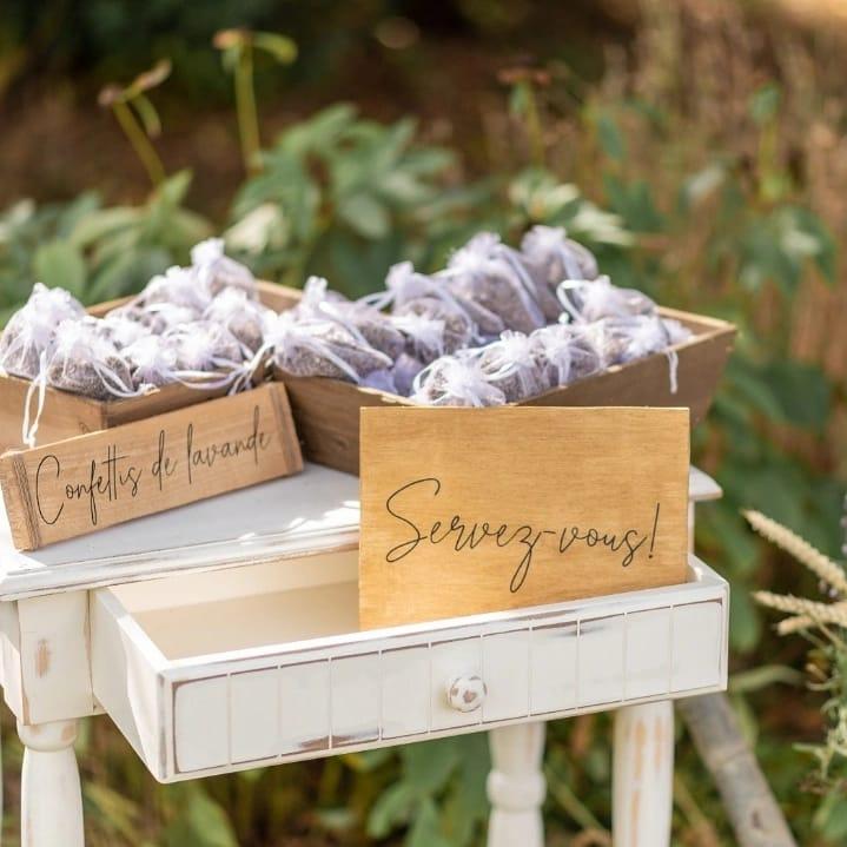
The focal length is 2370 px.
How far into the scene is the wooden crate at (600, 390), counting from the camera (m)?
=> 1.66 m
